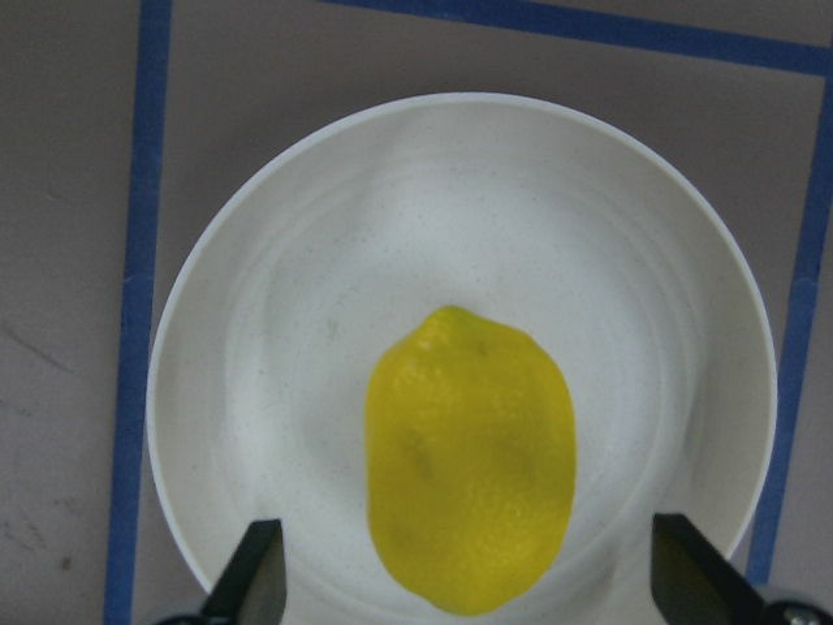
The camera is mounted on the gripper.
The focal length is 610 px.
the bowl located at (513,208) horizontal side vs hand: right
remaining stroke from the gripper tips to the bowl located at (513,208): 52 mm
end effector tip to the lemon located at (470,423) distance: 32 mm
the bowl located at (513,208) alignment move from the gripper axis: 20 mm to the right, then 87 mm up
